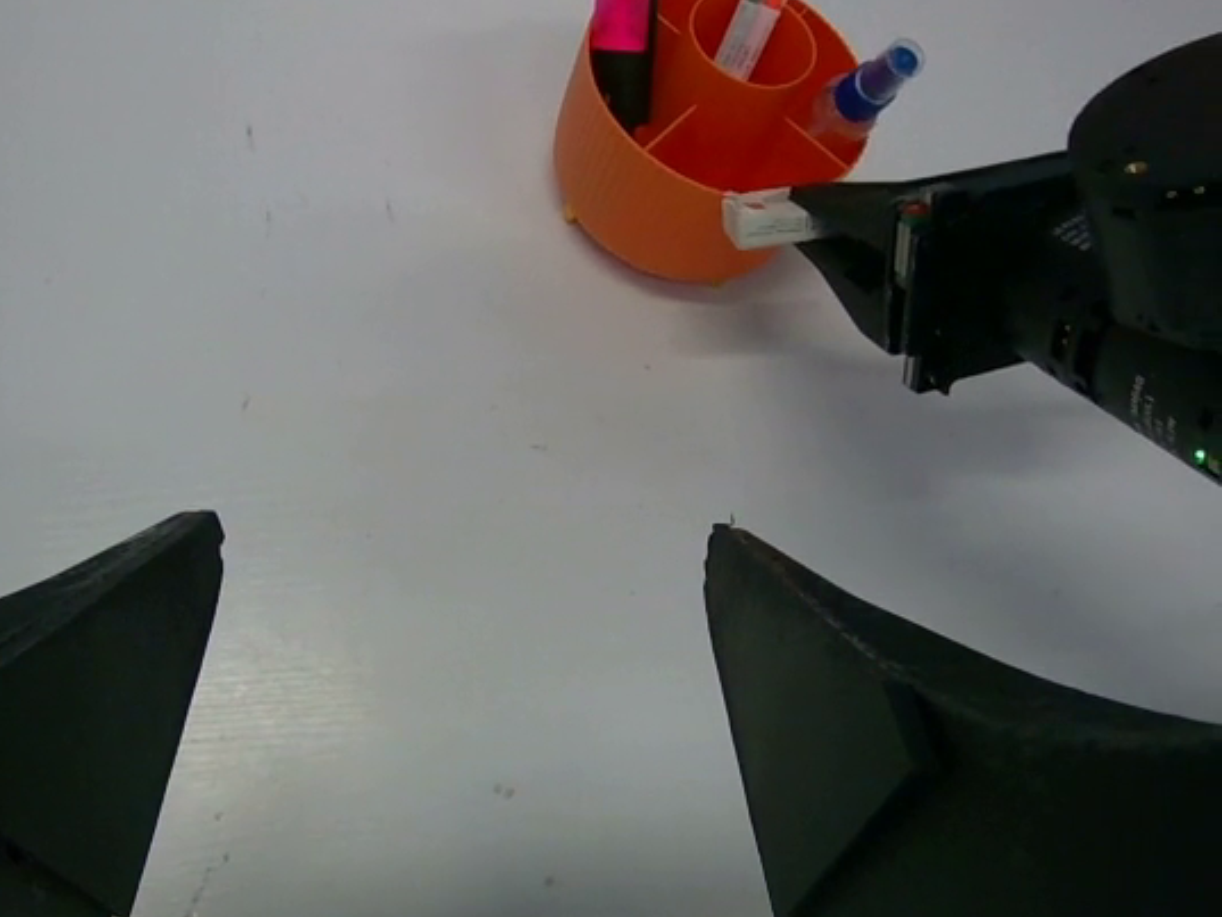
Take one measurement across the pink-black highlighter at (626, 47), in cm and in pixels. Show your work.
True size ≈ 3.0 cm
Edges: (590, 45), (653, 49)
Size in the image = √((653 − 590)² + (49 − 45)²) = 63 px
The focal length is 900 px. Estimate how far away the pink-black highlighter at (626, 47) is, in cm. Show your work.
Depth = focal length × true size / size in the image = 900 × 3.0 / 63 = 42.9 cm
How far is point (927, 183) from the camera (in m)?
0.310
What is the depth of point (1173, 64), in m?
0.210
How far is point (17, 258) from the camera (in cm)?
42.9
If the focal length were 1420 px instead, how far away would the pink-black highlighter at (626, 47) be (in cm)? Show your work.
Depth = focal length × true size / size in the image = 1420 × 3.0 / 63 = 67.6 cm
